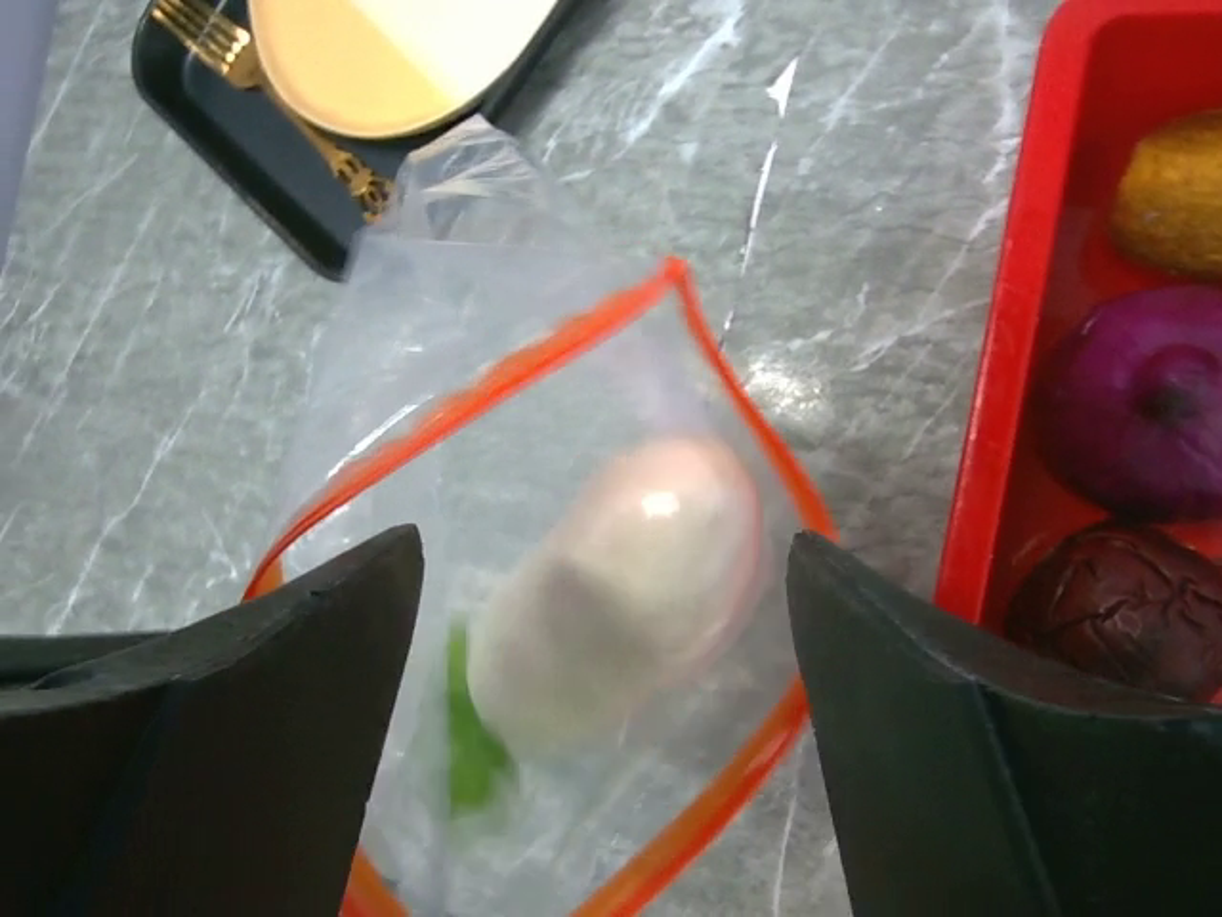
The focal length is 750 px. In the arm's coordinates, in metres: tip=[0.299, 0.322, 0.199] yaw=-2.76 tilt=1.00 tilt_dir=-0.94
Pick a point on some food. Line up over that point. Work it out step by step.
Food: at (1127, 400)
Where the gripper would land: (775, 527)
Gap right in the image ≈ 0.119 m
Gap up in the image ≈ 0.042 m
Image right, in the arm's axes = (cos(yaw), sin(yaw)) = (cos(-2.76), sin(-2.76)) = (-0.928, -0.372)
Image up, in the arm's axes = (-sin(yaw), cos(yaw)) = (0.372, -0.928)
Move = gap right * image right + gap up * image up = 0.119 * (-0.928, -0.372) + 0.042 * (0.372, -0.928) = (-0.095, -0.083) m
Goal = tip + move = (0.299, 0.322) + (-0.095, -0.083) = (0.204, 0.239) m
Distance to move = sqrt((-0.095)^2 + (-0.083)^2) = 0.126 m
Lined up already (within 0.02 m)? 0.126 >= 0.02, so no
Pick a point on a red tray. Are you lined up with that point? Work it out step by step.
Red tray: at (1127, 65)
Where the gripper would land: (775, 527)
Gap right in the image ≈ 0.124 m
Gap up in the image ≈ 0.147 m
Image right, in the arm's axes = (cos(yaw), sin(yaw)) = (cos(-2.76), sin(-2.76)) = (-0.928, -0.372)
Image up, in the arm's axes = (-sin(yaw), cos(yaw)) = (0.372, -0.928)
Move = gap right * image right + gap up * image up = 0.124 * (-0.928, -0.372) + 0.147 * (0.372, -0.928) = (-0.060, -0.183) m
Goal = tip + move = (0.299, 0.322) + (-0.060, -0.183) = (0.239, 0.139) m
Distance to move = sqrt((-0.060)^2 + (-0.183)^2) = 0.193 m
Lined up (within 0.02 m)? 0.193 >= 0.02, so no
